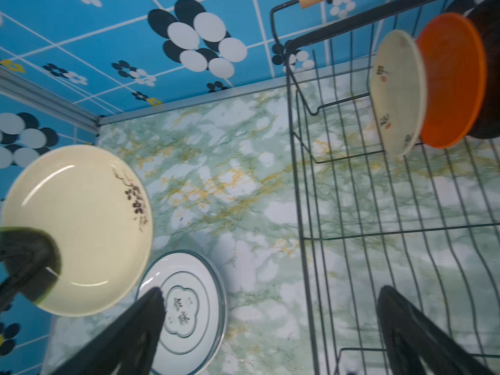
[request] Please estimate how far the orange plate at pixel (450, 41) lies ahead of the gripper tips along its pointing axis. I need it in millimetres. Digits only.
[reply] 232
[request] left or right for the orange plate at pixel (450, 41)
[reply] right
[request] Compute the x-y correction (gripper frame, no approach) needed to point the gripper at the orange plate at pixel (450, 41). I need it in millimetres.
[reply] right: 212 / up: 104
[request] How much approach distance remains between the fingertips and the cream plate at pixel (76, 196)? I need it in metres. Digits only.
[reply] 0.13
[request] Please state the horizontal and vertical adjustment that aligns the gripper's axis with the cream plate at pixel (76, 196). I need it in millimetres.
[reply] left: 197 / down: 33
